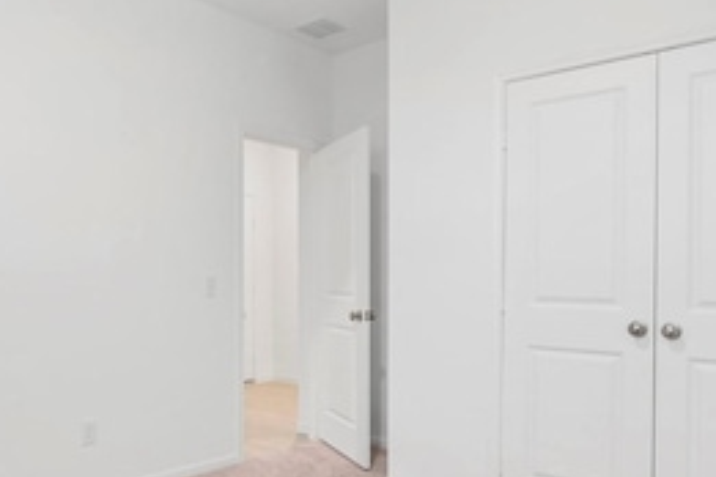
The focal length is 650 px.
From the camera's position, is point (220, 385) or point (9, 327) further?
point (220, 385)

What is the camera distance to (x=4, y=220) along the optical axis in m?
2.88

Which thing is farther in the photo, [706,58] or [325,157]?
[325,157]

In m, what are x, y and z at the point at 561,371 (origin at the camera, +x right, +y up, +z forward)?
(0.89, -0.62, 3.09)

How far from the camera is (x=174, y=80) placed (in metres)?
3.71

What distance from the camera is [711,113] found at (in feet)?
9.25

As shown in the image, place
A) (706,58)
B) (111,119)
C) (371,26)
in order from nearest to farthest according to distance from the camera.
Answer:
1. (706,58)
2. (111,119)
3. (371,26)

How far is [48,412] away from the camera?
2983mm

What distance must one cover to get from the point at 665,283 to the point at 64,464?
113 inches

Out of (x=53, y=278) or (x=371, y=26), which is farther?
(x=371, y=26)

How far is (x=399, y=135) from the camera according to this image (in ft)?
12.0

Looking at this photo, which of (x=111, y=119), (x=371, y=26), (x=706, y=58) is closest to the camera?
(x=706, y=58)

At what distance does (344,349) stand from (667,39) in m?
2.46

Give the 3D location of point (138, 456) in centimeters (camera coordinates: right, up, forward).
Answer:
(-123, -121, 338)

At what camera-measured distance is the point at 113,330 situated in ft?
10.9

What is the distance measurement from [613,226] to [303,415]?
2.71 meters

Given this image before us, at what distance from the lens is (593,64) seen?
10.1 feet

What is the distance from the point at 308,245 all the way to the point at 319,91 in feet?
3.66

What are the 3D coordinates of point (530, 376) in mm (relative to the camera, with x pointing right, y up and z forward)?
(776, -665, 3166)

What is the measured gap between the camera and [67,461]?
10.00 feet

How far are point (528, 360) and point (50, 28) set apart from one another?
9.26 ft

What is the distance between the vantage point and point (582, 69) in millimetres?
3109

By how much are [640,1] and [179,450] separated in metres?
3.17
